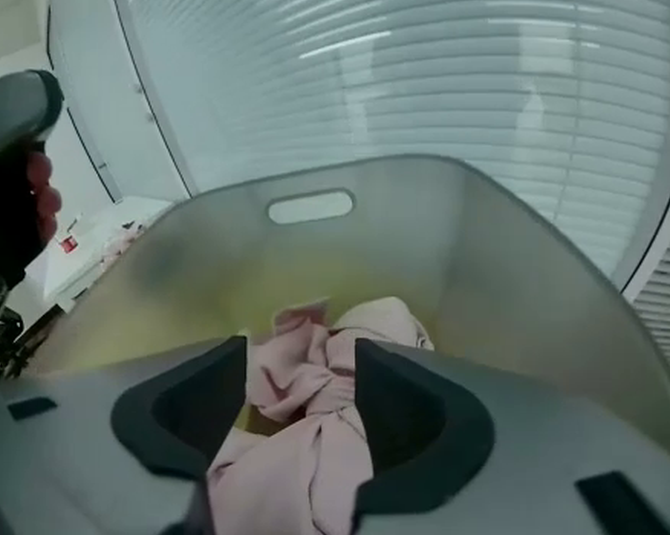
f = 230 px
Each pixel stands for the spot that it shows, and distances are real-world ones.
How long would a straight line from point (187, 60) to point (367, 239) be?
The distance is about 56.4 cm.
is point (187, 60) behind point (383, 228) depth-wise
yes
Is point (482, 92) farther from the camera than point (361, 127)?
no
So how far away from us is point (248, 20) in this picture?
Somewhere near 23.5 cm.
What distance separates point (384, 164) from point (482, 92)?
Roughly 19.0 cm.
